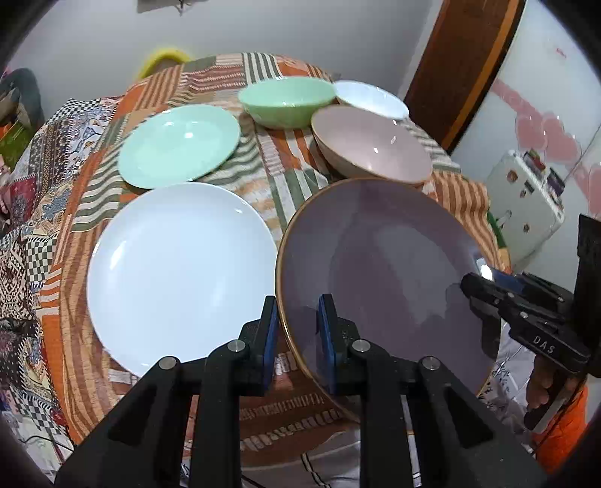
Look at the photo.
Prompt: Estimate how far the spot at pixel 468,142 lies from the spot at pixel 135,143 in the physical scene. Use centimetres. Return JSON.
Response: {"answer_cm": 151.8}

Prompt: Which is the closer of the two, the spot at pixel 401,259 or the spot at pixel 183,122? Return JSON.
Response: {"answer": "spot at pixel 401,259"}

Prompt: For the spot at pixel 121,131 and the spot at pixel 150,313, whose distance to the camera is larger? Return JSON.
Response: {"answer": "spot at pixel 121,131"}

Prompt: Distance from the spot at pixel 183,122 to the spot at pixel 401,259 (centimetres)? Return JSON.
Response: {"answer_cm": 36.3}

Prompt: What's the camera depth reading for the spot at pixel 135,143 (centimetres)? Return JSON.
Response: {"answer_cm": 25.6}

Prompt: Please report the distance between the lens and the spot at pixel 243,116. Use centimetres. Return JSON.
Response: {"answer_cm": 32.2}

Prompt: Tell me if the spot at pixel 468,142 is nearer to the camera than 200 cm. Return JSON.
Response: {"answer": true}

